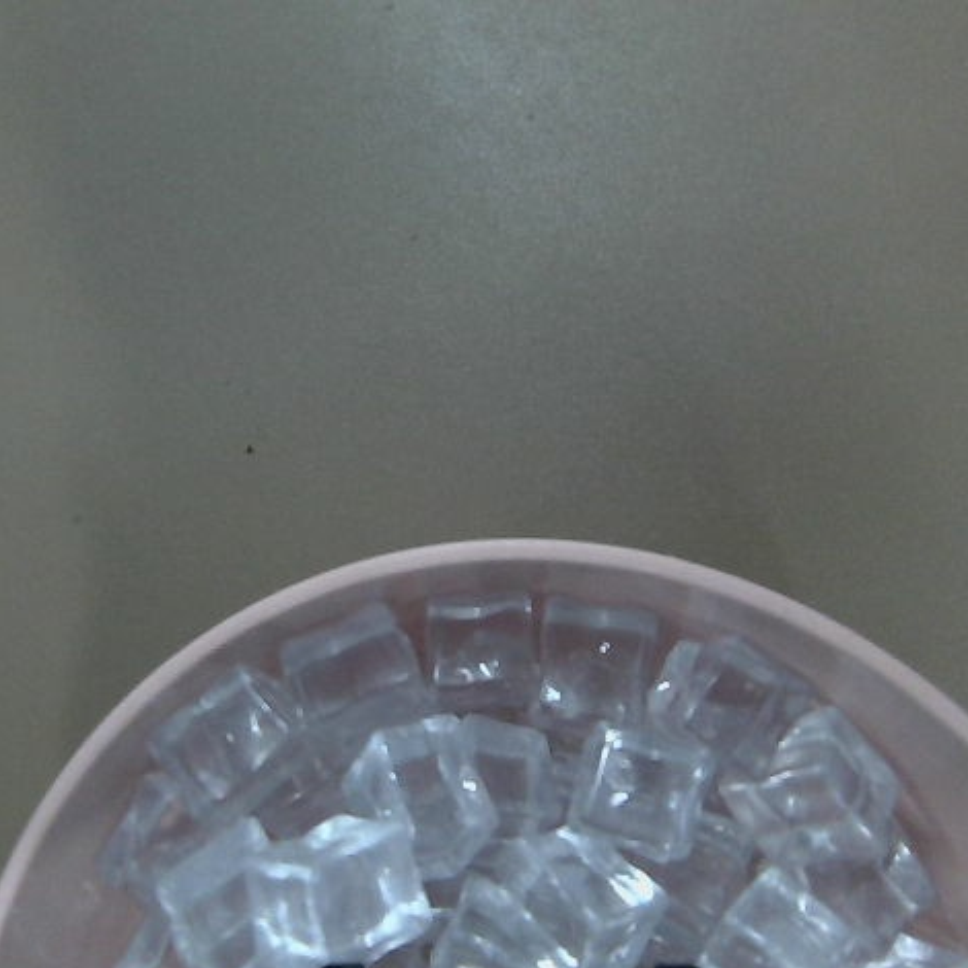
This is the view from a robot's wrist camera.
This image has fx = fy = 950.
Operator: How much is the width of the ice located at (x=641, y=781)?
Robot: approx. 2.3 centimetres
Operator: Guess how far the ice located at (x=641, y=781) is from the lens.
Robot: approx. 18.0 centimetres
